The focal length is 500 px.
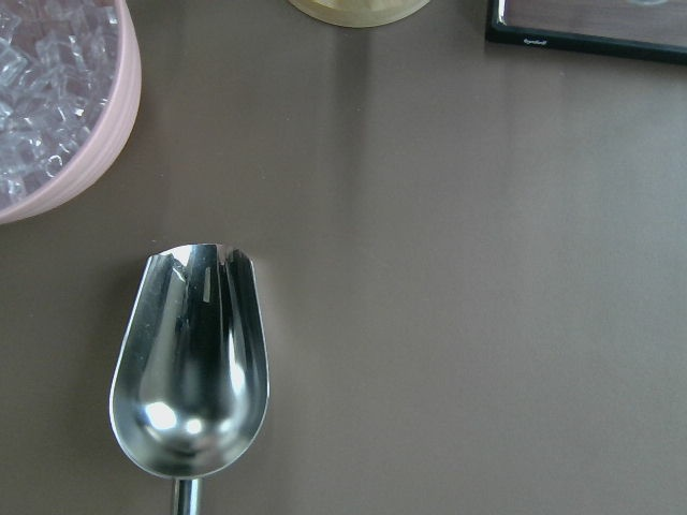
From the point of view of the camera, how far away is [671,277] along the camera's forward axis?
345 millimetres

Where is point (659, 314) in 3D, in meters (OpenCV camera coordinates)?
(0.219, 0.041, 0.344)

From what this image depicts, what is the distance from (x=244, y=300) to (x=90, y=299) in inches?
4.40

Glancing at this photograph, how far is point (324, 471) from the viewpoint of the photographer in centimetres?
33.7

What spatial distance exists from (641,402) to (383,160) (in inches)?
9.62

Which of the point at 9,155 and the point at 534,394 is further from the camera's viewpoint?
the point at 534,394

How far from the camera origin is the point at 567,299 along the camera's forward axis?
34.4cm

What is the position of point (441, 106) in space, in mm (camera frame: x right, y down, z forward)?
(69, -106, 352)

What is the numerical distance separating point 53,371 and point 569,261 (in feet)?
1.198

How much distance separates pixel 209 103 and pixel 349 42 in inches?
4.27

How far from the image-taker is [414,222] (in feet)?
1.139

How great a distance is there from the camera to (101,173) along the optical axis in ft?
0.970

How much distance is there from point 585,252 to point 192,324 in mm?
272

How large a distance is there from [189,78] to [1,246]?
17.6cm

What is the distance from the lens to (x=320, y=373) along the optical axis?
0.341 m

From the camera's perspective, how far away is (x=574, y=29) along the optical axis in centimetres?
35.0

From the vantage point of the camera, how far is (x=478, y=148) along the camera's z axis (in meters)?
0.350

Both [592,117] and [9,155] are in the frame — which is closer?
[9,155]

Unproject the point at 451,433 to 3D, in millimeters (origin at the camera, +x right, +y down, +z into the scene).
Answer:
(73, 122, 339)

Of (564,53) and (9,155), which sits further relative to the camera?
(564,53)

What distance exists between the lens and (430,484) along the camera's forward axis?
13.26 inches
